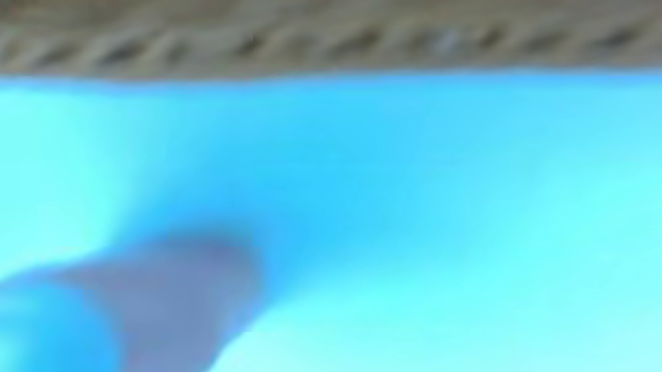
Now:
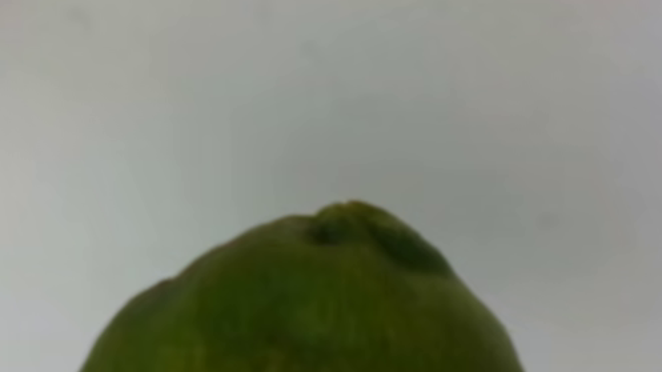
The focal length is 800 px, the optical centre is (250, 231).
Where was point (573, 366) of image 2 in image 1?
out of view
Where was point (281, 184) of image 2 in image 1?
out of view
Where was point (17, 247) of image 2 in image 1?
out of view
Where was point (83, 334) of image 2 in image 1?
out of view
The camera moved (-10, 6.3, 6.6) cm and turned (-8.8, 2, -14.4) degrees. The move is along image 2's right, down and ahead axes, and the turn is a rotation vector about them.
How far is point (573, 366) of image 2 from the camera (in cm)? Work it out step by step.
In image 1: out of view, so can't triangulate
Depth ≈ 20.4 cm
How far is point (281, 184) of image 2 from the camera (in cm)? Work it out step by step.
In image 1: out of view, so can't triangulate
Depth ≈ 20.7 cm
